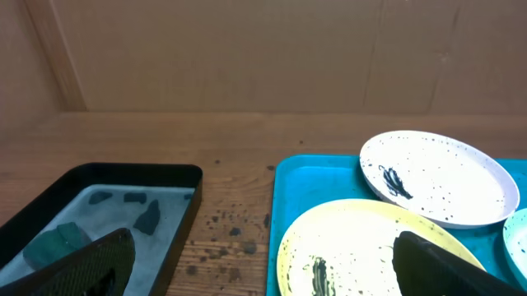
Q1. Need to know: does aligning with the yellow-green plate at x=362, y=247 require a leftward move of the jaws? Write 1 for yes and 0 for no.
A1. 0

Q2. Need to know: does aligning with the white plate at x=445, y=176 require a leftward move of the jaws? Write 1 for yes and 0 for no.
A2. 0

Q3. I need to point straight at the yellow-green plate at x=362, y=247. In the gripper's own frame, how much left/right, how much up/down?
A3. right by 0.104 m, down by 0.144 m

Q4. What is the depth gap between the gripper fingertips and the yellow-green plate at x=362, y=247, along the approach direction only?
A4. 0.135 m

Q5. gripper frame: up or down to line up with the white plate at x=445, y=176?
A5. down

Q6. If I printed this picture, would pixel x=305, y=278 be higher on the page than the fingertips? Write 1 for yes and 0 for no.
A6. 0

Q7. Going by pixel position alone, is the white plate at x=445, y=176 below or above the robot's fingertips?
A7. above

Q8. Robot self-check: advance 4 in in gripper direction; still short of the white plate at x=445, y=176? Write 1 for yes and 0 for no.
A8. 1

